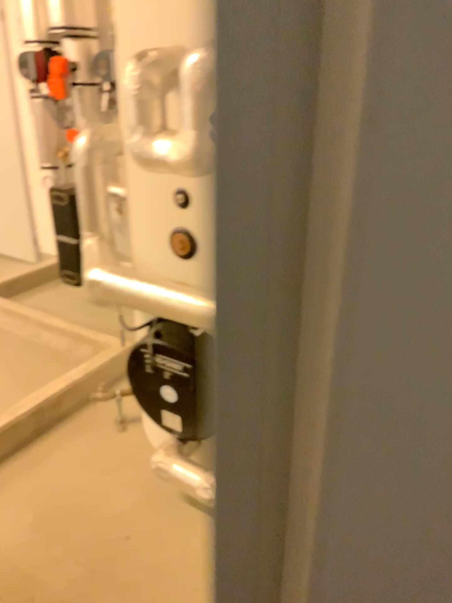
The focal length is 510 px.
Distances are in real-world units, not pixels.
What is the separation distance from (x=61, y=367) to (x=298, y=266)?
8.53 feet

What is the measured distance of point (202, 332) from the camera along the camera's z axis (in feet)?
5.18

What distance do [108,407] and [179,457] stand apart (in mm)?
644

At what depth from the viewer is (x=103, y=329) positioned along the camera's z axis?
290 centimetres

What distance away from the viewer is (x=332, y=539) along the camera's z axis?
15 cm

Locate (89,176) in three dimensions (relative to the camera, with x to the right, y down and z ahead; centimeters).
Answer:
(-46, -40, 174)

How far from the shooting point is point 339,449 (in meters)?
0.14

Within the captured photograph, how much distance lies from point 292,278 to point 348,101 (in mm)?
64

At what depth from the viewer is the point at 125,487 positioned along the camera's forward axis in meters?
1.84

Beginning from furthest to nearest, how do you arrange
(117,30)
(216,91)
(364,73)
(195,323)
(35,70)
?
1. (35,70)
2. (117,30)
3. (195,323)
4. (216,91)
5. (364,73)

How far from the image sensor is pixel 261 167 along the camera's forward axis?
0.14m

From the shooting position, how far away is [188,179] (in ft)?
4.85

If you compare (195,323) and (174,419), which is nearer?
(195,323)

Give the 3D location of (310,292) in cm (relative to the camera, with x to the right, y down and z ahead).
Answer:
(2, 0, 15)

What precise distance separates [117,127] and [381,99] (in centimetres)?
168

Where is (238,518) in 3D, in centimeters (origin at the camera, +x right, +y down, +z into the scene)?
(0, 9, 20)

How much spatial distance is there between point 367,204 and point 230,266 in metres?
0.07

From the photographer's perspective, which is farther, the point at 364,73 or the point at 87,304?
the point at 87,304

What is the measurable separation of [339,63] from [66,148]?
9.85 ft

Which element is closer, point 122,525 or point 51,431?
point 122,525

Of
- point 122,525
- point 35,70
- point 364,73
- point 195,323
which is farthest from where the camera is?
point 35,70

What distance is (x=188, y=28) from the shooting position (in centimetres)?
131

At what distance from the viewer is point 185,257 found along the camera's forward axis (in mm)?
1568
